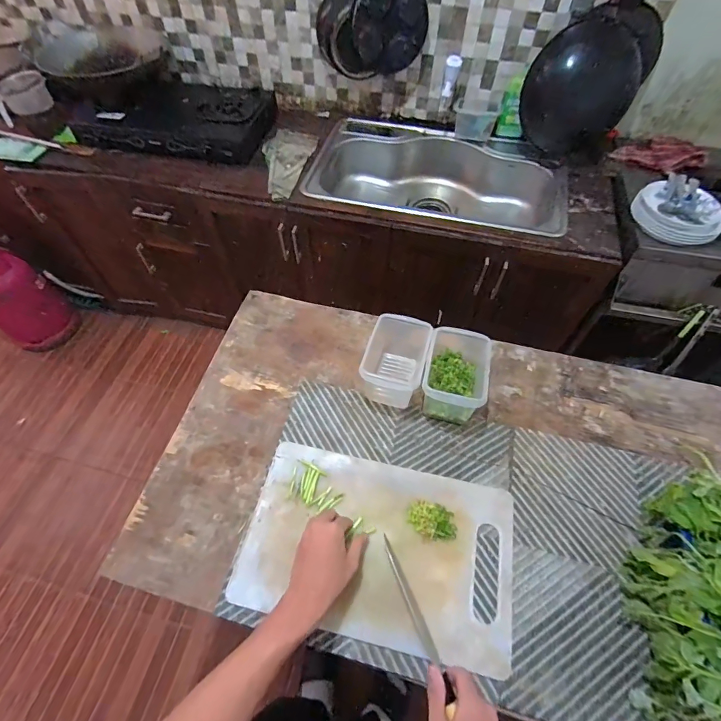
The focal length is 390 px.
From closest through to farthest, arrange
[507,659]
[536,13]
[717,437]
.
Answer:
[507,659] → [717,437] → [536,13]

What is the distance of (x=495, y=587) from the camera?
56.2cm

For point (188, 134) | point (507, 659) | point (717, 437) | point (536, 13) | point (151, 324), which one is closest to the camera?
point (507, 659)

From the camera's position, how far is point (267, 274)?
59.14 inches

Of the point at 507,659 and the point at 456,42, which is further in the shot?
the point at 456,42

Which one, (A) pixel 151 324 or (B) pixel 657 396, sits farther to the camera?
(A) pixel 151 324

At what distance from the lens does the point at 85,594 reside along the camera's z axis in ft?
4.273

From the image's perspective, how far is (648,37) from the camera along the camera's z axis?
3.574 ft

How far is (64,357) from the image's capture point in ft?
5.995

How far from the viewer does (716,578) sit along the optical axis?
47.1 cm

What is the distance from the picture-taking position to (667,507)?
0.545 metres

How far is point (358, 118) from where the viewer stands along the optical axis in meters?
1.503

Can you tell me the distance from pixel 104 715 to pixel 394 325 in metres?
1.420

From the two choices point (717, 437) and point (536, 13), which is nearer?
point (717, 437)

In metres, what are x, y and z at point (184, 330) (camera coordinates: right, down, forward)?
(-0.862, -0.144, 1.908)

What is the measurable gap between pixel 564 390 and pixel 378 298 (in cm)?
75.3

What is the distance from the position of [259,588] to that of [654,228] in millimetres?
1297

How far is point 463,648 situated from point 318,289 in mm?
1157

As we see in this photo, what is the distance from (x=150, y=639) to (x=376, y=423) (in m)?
1.175

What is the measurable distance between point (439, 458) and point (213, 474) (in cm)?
38.9

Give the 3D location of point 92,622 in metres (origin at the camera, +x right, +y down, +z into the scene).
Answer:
(-0.881, 0.861, 1.261)

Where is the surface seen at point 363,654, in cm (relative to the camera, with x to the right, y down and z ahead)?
(0.4, 39.5, 52.2)

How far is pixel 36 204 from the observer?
1.506 metres
